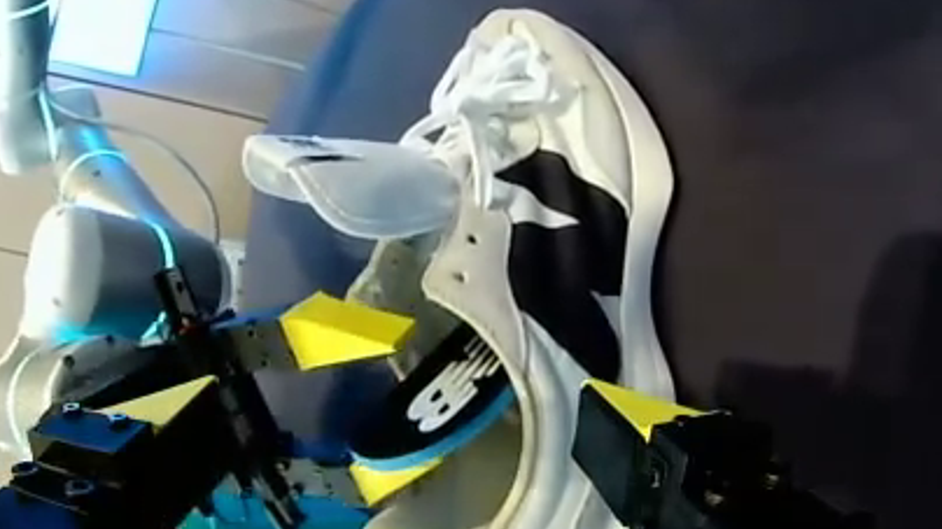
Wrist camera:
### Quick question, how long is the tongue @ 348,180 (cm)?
It's 7.7 centimeters long.

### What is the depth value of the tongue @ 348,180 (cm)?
Close to 14.8 centimeters.

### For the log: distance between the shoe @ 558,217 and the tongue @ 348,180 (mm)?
Somewhere around 80 millimeters.

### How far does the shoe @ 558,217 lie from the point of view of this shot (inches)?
Somewhere near 6.9 inches.

